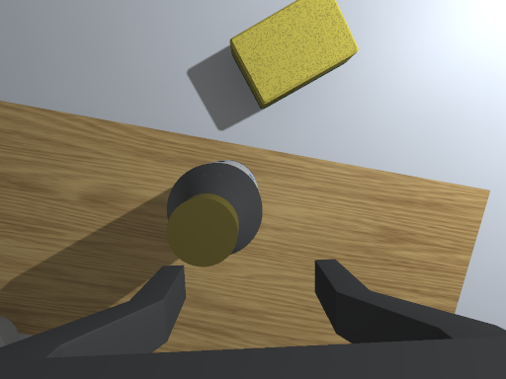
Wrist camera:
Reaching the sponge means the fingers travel 36 millimetres right, 131 millimetres up and 130 millimetres forward.
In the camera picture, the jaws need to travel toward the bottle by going up.
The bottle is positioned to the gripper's left.
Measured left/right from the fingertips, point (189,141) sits 53 millimetres left.
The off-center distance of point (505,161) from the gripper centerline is 245 millimetres right.
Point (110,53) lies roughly 244 millimetres from the fingertips.
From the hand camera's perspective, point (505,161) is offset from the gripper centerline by 42 millimetres up.
